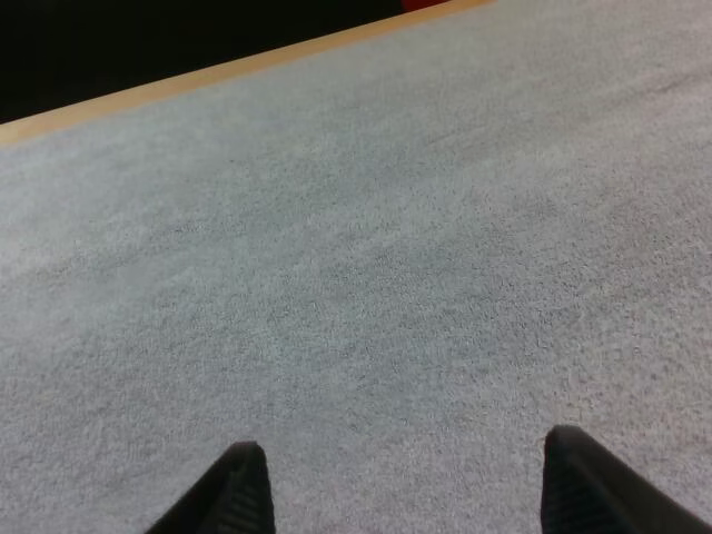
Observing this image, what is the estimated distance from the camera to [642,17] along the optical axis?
25.98 inches

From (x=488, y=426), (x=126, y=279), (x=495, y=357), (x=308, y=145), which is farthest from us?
(x=308, y=145)

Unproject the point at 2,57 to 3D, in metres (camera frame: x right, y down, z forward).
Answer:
(-0.448, -0.271, 0.831)

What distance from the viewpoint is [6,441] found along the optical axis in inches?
15.76

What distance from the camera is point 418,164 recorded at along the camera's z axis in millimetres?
540

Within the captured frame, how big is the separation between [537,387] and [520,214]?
149 mm

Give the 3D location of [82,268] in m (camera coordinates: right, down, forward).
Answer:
(-0.211, -0.008, 0.501)

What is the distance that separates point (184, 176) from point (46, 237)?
0.117m

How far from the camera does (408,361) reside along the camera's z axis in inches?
15.94

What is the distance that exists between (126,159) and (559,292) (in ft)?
1.282

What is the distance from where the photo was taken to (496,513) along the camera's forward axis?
0.334 metres

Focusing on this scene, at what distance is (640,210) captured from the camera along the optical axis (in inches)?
18.51

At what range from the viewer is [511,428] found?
0.365 meters

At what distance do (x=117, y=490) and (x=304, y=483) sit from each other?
10.3cm

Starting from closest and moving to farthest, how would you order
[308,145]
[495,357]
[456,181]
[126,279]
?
[495,357] < [126,279] < [456,181] < [308,145]

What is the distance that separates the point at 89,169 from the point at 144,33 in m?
0.334

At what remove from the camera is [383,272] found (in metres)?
0.460

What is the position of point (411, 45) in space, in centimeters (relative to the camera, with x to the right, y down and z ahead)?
(4.1, -23.4, 68.0)

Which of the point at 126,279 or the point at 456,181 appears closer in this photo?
the point at 126,279

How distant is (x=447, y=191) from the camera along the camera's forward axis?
0.511m

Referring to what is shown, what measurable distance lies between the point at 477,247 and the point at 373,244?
0.073 metres

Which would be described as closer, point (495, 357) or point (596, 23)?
point (495, 357)

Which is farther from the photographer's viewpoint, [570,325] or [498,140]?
[498,140]
